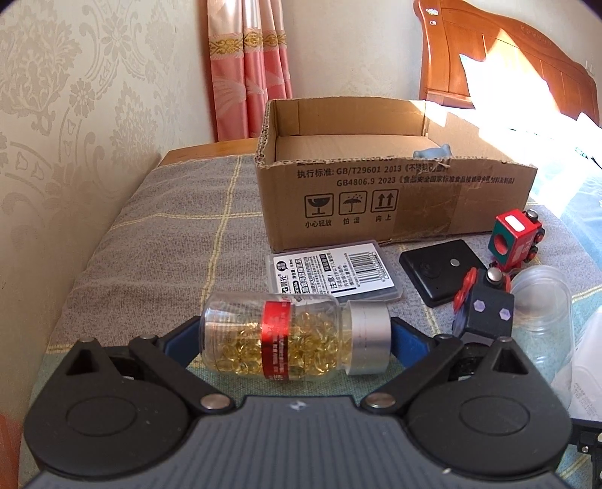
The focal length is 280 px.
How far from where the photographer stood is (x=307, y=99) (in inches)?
14.11

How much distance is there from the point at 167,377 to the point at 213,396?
0.016 meters

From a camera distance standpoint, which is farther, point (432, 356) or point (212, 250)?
point (212, 250)

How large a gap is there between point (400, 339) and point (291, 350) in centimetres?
4.9

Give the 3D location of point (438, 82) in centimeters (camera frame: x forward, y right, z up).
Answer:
(102.6, 66.9, 80.9)

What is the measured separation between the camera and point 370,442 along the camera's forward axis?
0.153 feet

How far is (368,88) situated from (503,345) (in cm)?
147.3

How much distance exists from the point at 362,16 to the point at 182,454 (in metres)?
1.533

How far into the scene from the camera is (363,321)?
121 mm

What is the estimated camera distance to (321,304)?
0.131 metres

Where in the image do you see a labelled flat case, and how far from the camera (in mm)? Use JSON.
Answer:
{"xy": [338, 271], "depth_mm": 193}

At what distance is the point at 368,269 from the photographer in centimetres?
19.2

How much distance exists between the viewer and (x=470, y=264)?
0.630ft

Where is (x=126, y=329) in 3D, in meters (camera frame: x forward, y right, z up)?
(0.170, -0.123, -0.055)

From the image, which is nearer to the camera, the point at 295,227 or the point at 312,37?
the point at 295,227

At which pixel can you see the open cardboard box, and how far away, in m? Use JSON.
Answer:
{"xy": [376, 195], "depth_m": 0.191}

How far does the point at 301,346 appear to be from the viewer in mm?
118

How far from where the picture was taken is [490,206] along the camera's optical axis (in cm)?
20.3
